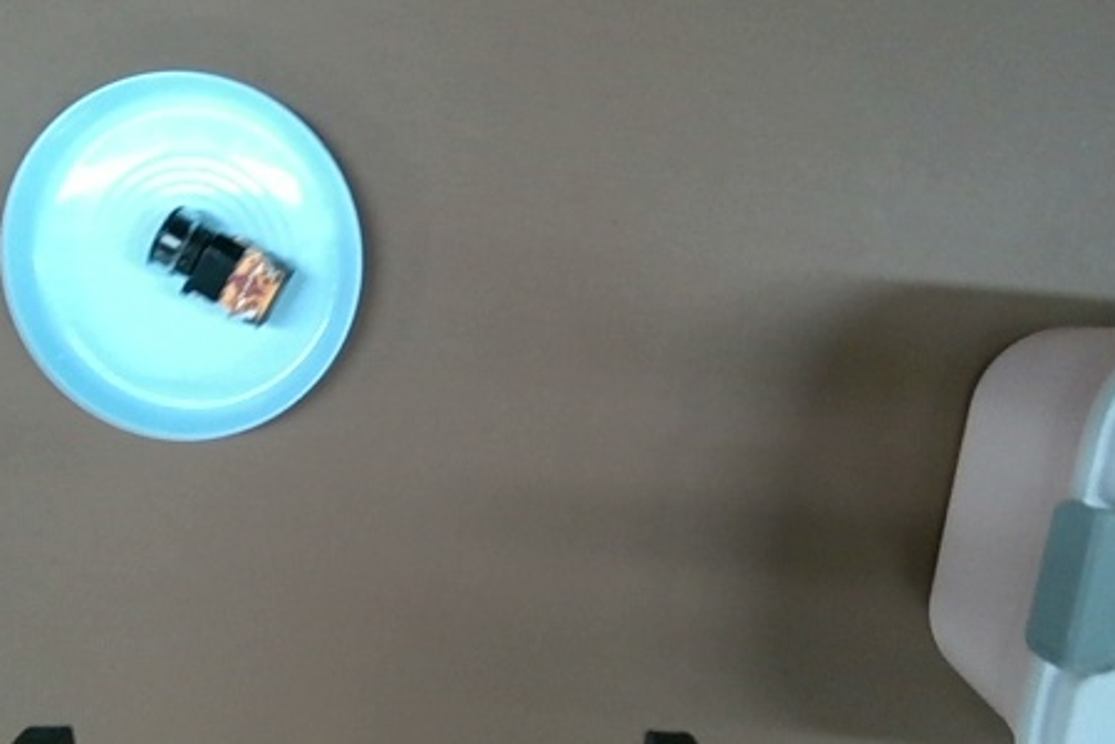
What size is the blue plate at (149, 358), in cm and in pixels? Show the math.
Physical size ≈ 18.6 cm
Edges: (180, 73), (180, 437)
Apparent size = 437 - 73 = 364 px
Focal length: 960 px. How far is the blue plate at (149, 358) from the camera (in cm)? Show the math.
Depth = focal length · physical size / apparent size = 960 · 18.6 / 364 = 49.1 cm
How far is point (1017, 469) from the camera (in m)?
0.44
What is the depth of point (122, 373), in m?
0.51
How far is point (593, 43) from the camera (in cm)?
48.3
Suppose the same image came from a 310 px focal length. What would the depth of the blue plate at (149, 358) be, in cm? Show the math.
Depth = focal length · physical size / apparent size = 310 · 18.6 / 364 = 15.8 cm
